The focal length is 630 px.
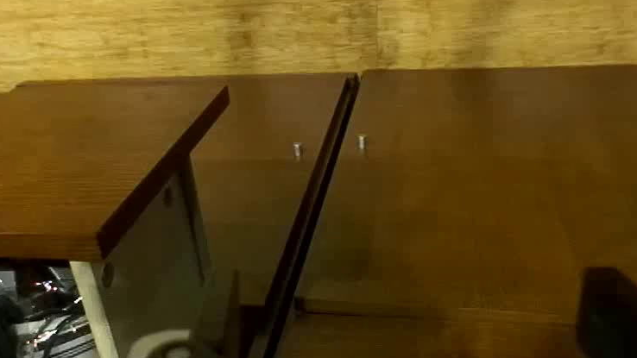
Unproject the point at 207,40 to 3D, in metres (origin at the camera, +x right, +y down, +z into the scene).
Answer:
(-0.220, -0.273, 1.266)

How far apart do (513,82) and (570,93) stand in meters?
0.102

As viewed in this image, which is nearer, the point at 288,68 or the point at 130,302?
the point at 130,302

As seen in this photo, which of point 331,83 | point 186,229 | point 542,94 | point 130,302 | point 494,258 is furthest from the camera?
point 331,83

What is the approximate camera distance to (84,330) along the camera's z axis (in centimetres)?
41.3

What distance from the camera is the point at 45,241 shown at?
1.019ft

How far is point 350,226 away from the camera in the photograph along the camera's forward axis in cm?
70.6

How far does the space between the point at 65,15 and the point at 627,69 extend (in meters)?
1.062

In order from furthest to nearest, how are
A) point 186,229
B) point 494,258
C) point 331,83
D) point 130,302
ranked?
point 331,83, point 494,258, point 186,229, point 130,302

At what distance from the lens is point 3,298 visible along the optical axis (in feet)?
1.359

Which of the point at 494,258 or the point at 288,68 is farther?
the point at 288,68

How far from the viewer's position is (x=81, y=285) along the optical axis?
0.344 metres

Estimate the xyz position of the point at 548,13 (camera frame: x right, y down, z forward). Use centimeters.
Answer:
(40.3, -28.9, 115.7)

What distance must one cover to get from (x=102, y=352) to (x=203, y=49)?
984mm

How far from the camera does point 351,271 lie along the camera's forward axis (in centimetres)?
62.3

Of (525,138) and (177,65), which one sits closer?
(525,138)

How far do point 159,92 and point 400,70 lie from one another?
79.8 cm

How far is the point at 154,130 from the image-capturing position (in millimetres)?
431

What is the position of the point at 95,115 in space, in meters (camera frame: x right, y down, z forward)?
(-0.166, -0.047, 0.468)

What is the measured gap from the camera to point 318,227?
70.1 cm

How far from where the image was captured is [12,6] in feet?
4.235

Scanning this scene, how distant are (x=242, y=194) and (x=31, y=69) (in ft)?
2.604

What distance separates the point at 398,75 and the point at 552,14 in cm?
28.4
